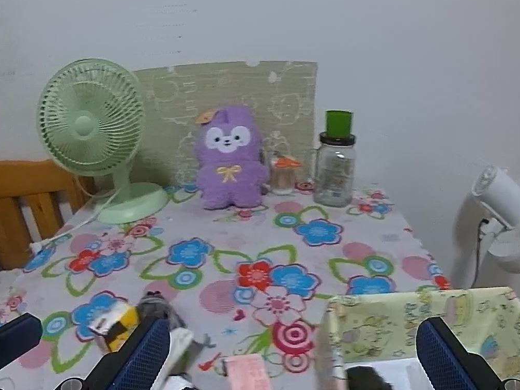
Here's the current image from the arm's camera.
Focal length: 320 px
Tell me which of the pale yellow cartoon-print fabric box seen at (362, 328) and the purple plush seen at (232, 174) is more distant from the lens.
purple plush
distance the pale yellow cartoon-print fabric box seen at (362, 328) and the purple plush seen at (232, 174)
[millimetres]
420
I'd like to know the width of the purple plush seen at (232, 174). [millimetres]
127
